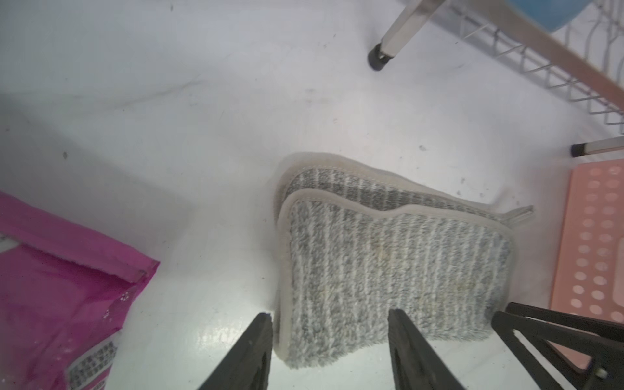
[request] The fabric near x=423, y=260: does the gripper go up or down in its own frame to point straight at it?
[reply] down
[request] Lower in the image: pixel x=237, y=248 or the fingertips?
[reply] the fingertips
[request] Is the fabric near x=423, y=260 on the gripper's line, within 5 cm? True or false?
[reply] false
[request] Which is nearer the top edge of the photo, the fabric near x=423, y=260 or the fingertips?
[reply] the fabric near x=423, y=260
